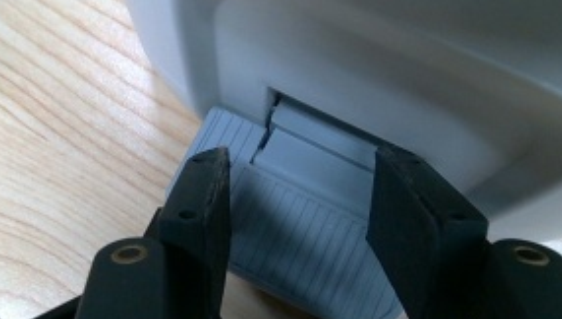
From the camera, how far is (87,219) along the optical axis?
12.0 centimetres

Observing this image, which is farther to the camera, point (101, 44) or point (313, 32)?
point (101, 44)

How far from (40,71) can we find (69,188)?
0.142 feet

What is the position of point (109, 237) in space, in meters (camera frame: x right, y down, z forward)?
(-0.049, 0.022, 0.118)

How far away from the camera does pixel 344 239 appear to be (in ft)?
0.326

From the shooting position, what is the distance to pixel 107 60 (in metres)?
0.142

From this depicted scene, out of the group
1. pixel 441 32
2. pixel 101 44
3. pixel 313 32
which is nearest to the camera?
pixel 441 32

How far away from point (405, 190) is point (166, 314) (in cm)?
4.8

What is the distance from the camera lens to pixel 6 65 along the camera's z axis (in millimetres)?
137

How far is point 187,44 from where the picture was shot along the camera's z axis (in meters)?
0.095

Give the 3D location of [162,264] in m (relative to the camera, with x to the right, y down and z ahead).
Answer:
(-0.018, 0.016, 0.065)

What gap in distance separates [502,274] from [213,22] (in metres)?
0.071

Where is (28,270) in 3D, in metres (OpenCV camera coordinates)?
(-0.069, 0.030, 0.113)

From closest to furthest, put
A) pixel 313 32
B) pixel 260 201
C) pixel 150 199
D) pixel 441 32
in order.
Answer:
pixel 441 32 < pixel 313 32 < pixel 260 201 < pixel 150 199

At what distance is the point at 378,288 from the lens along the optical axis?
0.095m

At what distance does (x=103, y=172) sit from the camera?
0.413ft

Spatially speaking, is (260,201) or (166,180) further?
(166,180)

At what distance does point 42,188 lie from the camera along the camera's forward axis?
122mm

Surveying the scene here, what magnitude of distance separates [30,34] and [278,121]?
0.321 feet

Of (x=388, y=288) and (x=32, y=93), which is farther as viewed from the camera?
(x=32, y=93)

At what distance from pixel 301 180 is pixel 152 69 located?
0.229 feet

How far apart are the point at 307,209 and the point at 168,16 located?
5.3cm

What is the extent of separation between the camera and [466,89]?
69mm
